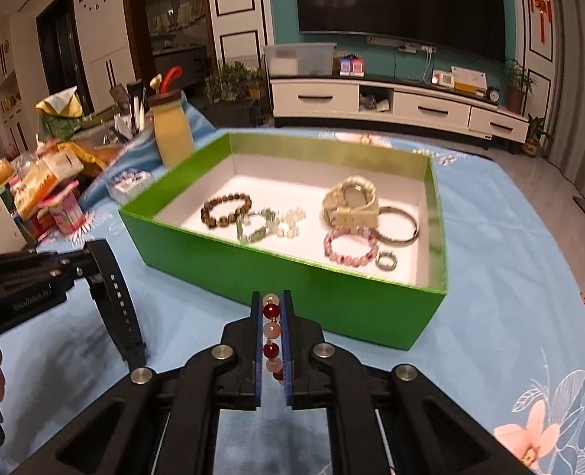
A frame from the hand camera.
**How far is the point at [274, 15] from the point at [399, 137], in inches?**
52.1

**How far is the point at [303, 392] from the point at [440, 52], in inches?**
90.5

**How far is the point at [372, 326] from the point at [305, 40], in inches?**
83.3

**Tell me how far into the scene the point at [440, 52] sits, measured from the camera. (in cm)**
143.4

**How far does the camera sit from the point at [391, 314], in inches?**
6.2

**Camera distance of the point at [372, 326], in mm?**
173

